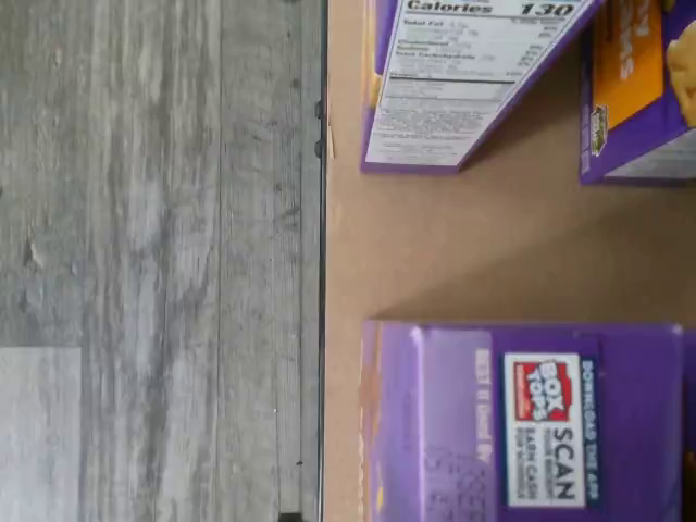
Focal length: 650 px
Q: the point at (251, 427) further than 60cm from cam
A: no
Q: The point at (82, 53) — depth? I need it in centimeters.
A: Close to 38.4cm.
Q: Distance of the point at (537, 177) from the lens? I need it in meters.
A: Its depth is about 0.317m.
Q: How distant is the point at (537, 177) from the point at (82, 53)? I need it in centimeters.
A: They're about 26.9cm apart.
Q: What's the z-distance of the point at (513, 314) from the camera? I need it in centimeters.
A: 31.4cm, roughly.
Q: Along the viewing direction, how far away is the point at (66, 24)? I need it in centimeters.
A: I'd say 38.5cm.
